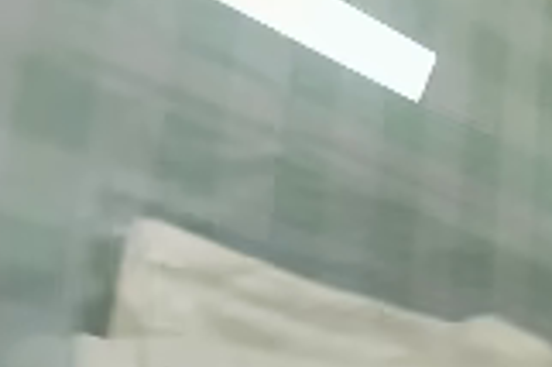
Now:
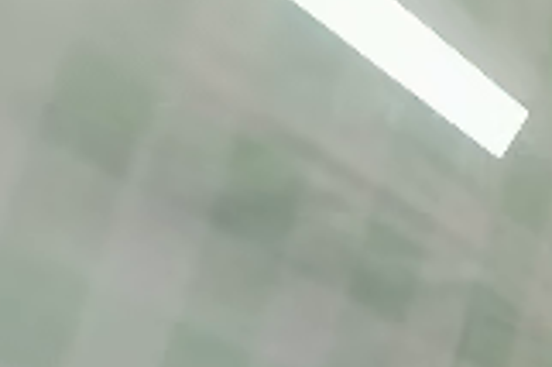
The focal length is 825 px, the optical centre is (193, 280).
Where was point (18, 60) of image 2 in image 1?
out of view
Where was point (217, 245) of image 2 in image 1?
[22, 144]
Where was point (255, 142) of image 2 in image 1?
[43, 54]
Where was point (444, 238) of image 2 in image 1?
[241, 119]
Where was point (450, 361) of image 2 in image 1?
[268, 226]
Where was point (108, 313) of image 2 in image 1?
out of view
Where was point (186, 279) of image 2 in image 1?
out of view
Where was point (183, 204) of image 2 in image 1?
out of view
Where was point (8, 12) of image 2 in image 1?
out of view
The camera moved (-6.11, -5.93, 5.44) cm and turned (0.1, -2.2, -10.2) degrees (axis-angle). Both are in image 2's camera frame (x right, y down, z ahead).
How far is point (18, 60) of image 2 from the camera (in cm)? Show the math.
Same point in image 1: out of view, so can't triangulate
Depth by eye ≈ 28.2 cm
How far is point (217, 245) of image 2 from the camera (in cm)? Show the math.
Same point in image 1: (22, 144)
Lens distortion: small
With the camera's turn undone = (22, 144) rotated by (-0.1, 2.2, 10.2) degrees = (81, 121)
Parallax in x = 81 - 217 = -136 px
Pixels from centre = 81 - 193 = -112 px
Depth = (focal length * move right - pixels from centre * move ahead) / parallax = (825 * (-6.11) - (-112) * 5.44) / (-136) = (-5040.75 - (-609.28)) / (-136) = -4431.47 / (-136) = 32.6 cm
